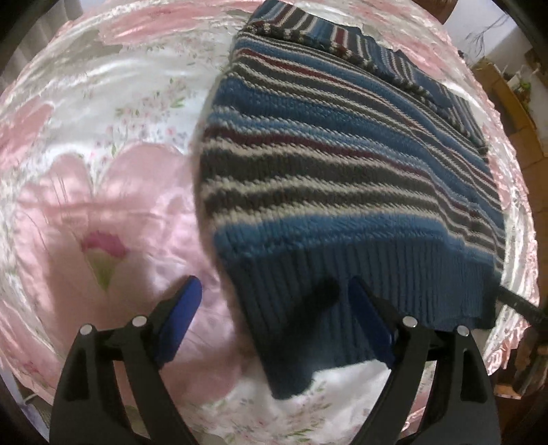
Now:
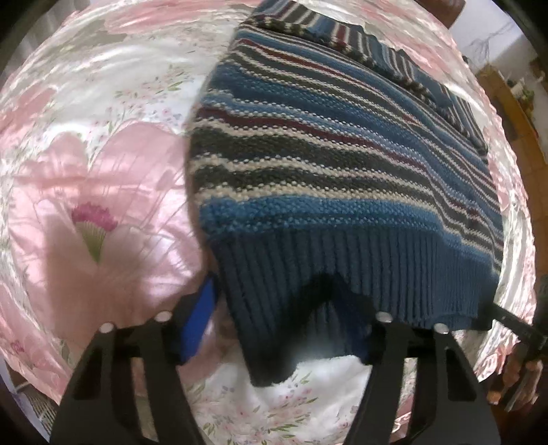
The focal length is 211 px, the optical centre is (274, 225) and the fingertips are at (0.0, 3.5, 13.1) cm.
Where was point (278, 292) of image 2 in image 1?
[294, 310]
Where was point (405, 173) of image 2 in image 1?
[411, 184]
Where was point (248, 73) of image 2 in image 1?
[252, 87]
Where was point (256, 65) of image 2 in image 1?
[260, 77]
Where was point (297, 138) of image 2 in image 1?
[306, 155]
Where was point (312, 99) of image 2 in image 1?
[317, 112]
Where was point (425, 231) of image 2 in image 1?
[431, 240]
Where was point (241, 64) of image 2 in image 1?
[245, 77]
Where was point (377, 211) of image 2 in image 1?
[386, 225]
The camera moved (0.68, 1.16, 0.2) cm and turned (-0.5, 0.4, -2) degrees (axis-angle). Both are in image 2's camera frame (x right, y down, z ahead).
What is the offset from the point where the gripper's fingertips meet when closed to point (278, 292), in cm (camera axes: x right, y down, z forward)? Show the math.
Same point in image 1: (294, 310)
Lens distortion: too large to triangulate
Depth by eye ≈ 11.0 cm
Right of the camera = (x - centre x) * depth / focal length = (278 - 274) * 11.0 / 211 = 0.2 cm
Down from the camera = (y - centre y) * depth / focal length = (292 - 225) * 11.0 / 211 = 3.5 cm
From the fingertips = (right, down, depth) - fingertips = (0.2, 3.5, 11.0) - (0.0, 3.5, 13.1) = (0.2, 0.0, -2.1) cm
If I closed now, would that point be between the fingertips? yes
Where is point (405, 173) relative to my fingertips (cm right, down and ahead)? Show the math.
Same point in image 1: (411, 184)
Lens distortion: too large to triangulate
Depth by eye ≈ 16.1 cm
Right of the camera ≈ 11.9 cm
Down from the camera ≈ -4.7 cm
From the fingertips = (right, down, depth) - fingertips = (11.9, -4.7, 16.1) - (0.0, 3.5, 13.1) = (11.9, -8.2, 3.0) cm
If I closed now, would that point be between the fingertips? no
